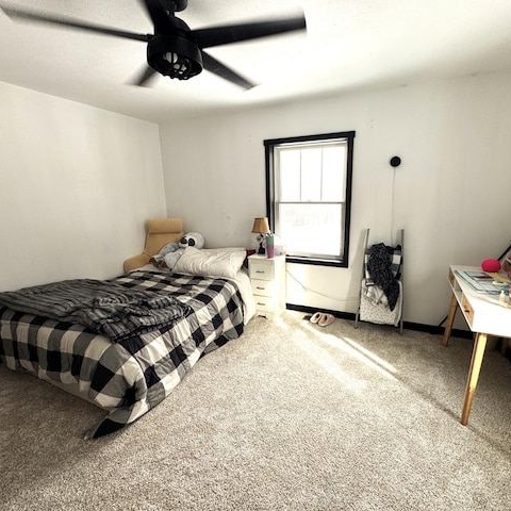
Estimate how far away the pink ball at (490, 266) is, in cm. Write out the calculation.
Edges: (480, 266), (501, 266)
Actual span ≈ 15.8 cm
Span in the image = 501 − 480 = 21 px
Focal length ≈ 270 px
Depth = focal length × actual span / span in the image = 270 × 15.8 / 21 = 203.1 cm
